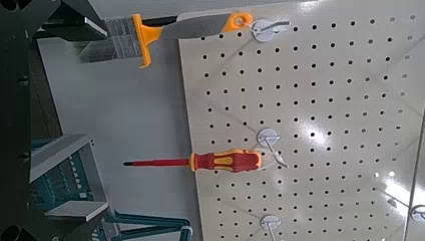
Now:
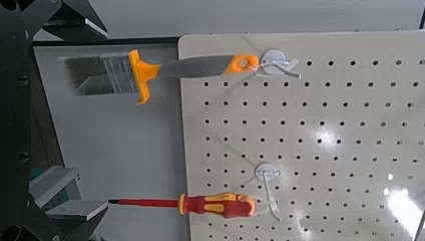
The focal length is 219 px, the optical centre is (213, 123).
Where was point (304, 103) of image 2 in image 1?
[295, 67]
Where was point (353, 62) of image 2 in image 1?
[333, 24]
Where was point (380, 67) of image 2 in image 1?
[357, 27]
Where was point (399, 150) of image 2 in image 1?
[385, 102]
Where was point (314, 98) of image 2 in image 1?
[303, 61]
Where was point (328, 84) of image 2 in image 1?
[314, 47]
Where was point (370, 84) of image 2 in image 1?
[351, 43]
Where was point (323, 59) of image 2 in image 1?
[307, 24]
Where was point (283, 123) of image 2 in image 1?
[278, 87]
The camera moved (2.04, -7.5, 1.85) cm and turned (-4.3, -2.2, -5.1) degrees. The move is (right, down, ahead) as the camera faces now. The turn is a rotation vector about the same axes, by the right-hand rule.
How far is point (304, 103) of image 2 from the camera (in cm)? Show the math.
Match in image 1: (295, 67)
Lens distortion: small
With the camera's turn undone = (295, 67) rotated by (4.3, 2.2, 5.1) degrees = (312, 56)
Shift in y = 56 − 103 = -47 px
Pixels from centre = 56 − 123 = -67 px
Depth = (focal length × move down − pixels from centre × move ahead) / shift = (219 × (-7.5) − (-67) × 1.85) / (-47) = (-1642.5 − (-123.95)) / (-47) = -1518.55 / (-47) = 32.3 cm
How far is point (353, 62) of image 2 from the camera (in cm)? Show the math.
Match in image 1: (333, 24)
Lens distortion: small
With the camera's turn undone = (333, 24) rotated by (4.3, 2.2, 5.1) degrees = (359, 13)
Shift in y = 13 − 62 = -49 px
Pixels from centre = 13 − 123 = -110 px
Depth = (focal length × move down − pixels from centre × move ahead) / shift = (219 × (-7.5) − (-110) × 1.85) / (-49) = (-1642.5 − (-203.5)) / (-49) = -1439 / (-49) = 29.4 cm
